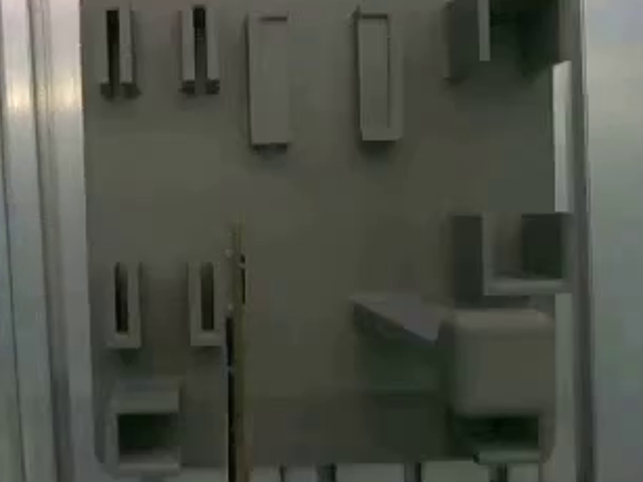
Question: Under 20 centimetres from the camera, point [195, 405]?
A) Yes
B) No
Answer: B)

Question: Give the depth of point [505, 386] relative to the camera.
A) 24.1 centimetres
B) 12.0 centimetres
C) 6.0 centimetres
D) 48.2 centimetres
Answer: A)

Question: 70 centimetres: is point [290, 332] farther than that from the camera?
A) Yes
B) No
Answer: B)

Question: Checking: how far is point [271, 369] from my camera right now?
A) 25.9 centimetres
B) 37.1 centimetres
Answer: B)

